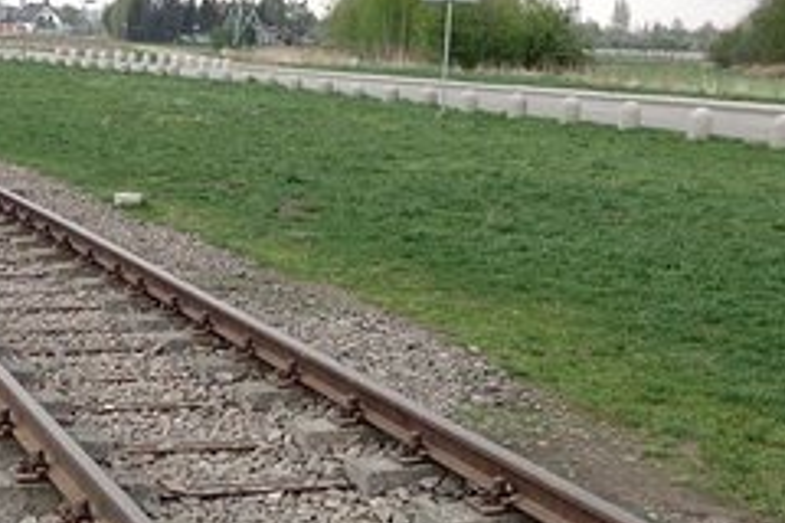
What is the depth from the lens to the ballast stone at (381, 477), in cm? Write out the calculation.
Edges: (346, 475), (429, 469)
True span across the view ≈ 36.4 cm
Span in pixels = sqrt((429 - 346)^2 + (475 - 469)^2) = 83 px
Focal length ≈ 1590 px
Depth = focal length * true span / span in pixels = 1590 * 36.4 / 83 = 697.3 cm
